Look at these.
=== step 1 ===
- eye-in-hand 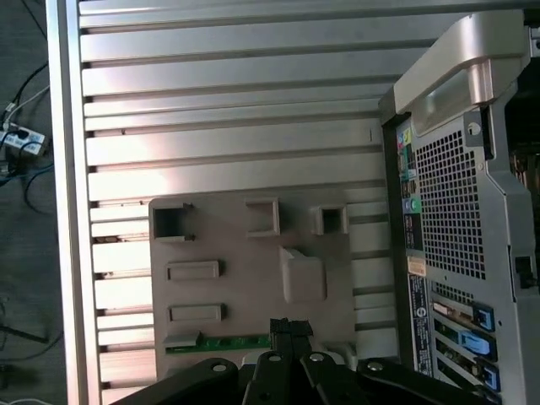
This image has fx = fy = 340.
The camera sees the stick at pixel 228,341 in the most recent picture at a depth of 35 cm.
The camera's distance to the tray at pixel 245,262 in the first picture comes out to 36 cm.
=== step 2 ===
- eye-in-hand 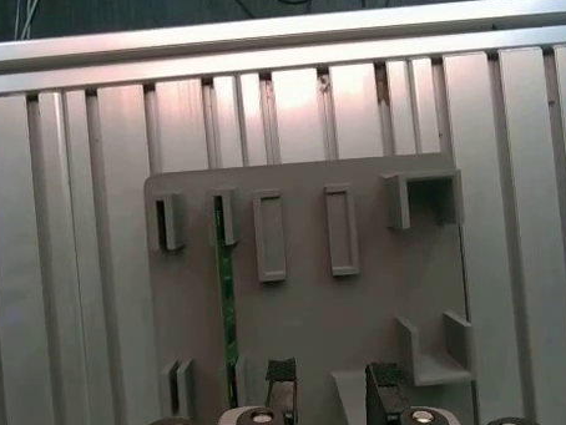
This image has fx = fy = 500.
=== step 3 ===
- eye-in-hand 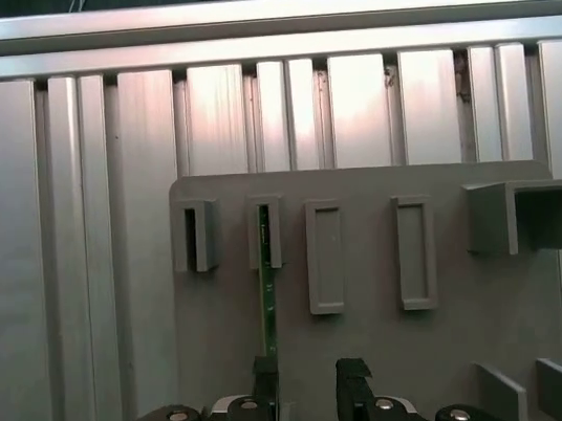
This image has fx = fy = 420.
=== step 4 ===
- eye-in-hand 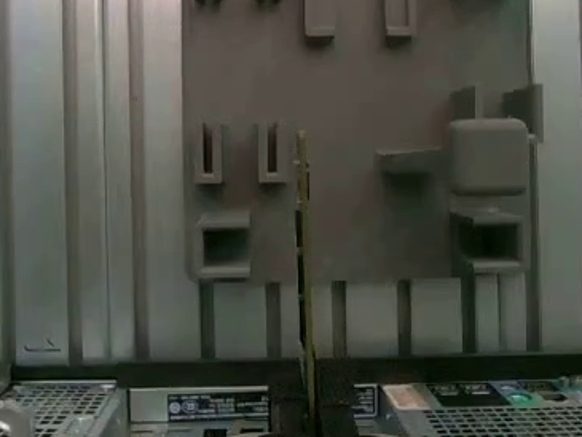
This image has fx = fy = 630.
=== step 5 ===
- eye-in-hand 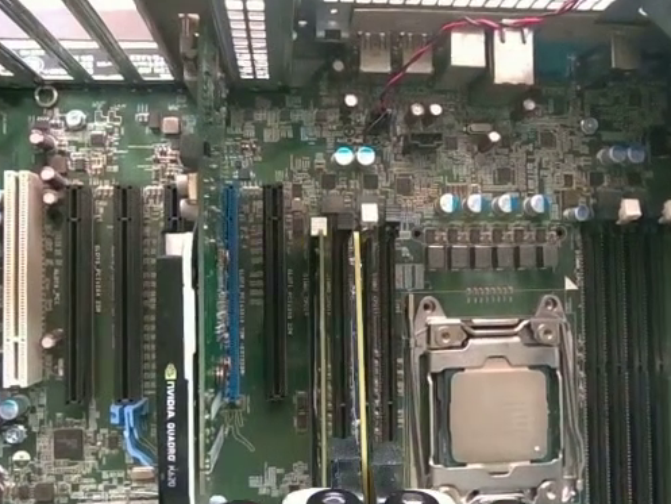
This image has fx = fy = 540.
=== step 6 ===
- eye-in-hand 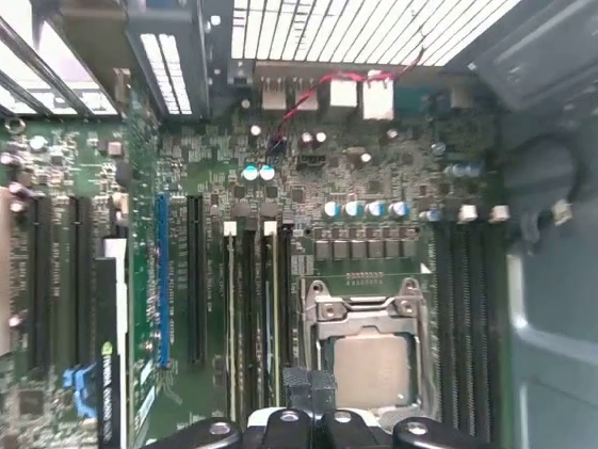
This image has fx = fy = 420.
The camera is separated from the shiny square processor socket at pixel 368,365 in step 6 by 24 cm.
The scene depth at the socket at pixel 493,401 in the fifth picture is 23 cm.
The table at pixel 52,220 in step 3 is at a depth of 23 cm.
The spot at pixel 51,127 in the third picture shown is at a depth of 24 cm.
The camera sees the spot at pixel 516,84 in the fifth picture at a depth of 22 cm.
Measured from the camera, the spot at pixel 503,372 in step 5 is 23 cm away.
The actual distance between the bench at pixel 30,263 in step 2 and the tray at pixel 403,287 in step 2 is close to 25 cm.
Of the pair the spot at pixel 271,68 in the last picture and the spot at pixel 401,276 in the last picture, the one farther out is the spot at pixel 401,276 in the last picture.
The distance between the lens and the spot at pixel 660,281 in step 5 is 25 cm.
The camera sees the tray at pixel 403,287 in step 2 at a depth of 33 cm.
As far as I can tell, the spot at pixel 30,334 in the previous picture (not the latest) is 21 cm from the camera.
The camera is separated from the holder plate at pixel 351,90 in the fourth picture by 37 cm.
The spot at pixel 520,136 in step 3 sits 23 cm from the camera.
